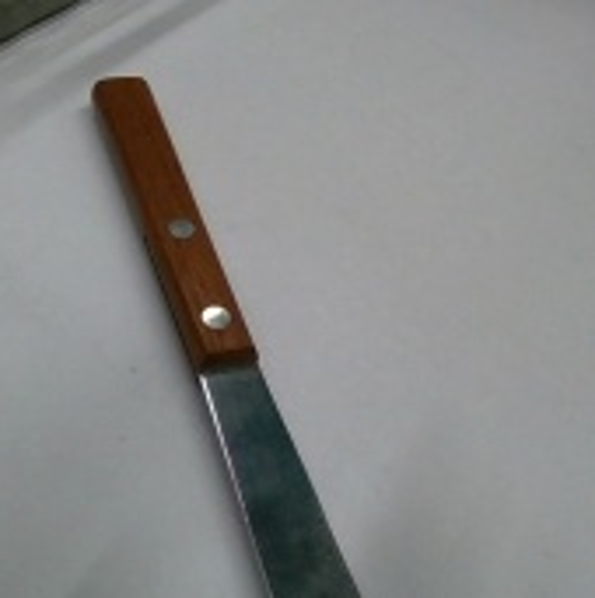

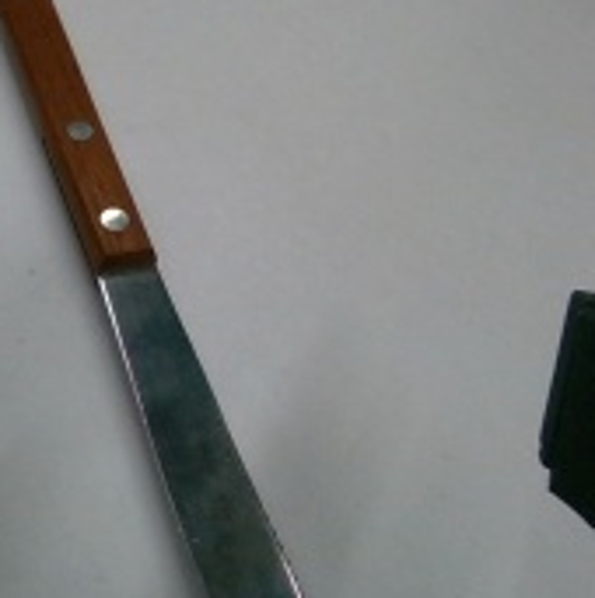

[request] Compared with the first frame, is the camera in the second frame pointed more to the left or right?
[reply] Right
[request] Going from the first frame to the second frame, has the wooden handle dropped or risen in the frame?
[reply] Risen
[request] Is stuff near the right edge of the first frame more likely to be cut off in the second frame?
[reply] No
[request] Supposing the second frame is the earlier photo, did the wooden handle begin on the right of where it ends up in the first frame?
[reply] No
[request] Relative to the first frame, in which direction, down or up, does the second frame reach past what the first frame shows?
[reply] Down
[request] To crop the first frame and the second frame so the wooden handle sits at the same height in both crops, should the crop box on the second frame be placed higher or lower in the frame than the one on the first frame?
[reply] Higher
